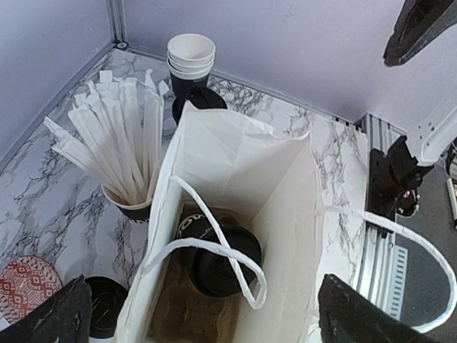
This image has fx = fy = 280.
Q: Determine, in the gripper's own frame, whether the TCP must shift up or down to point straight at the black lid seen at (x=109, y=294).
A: down
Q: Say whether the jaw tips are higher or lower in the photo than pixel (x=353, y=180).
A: lower
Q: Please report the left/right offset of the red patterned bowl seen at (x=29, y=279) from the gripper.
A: left by 27.8 centimetres
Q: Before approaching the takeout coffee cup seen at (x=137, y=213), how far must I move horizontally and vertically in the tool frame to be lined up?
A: left by 9.2 centimetres; down by 14.6 centimetres
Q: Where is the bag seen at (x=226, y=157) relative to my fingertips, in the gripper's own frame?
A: right by 2.3 centimetres; down by 3.1 centimetres; forward by 18.4 centimetres
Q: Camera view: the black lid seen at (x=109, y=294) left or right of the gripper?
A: left
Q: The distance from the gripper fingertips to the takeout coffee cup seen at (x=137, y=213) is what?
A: 29.7 centimetres
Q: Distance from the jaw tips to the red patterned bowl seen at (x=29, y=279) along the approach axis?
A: 16.9 centimetres
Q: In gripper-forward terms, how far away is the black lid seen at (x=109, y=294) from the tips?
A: 16.1 centimetres
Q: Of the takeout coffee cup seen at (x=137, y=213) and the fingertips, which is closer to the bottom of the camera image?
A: the fingertips
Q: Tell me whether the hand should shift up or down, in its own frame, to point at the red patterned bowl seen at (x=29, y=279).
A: down
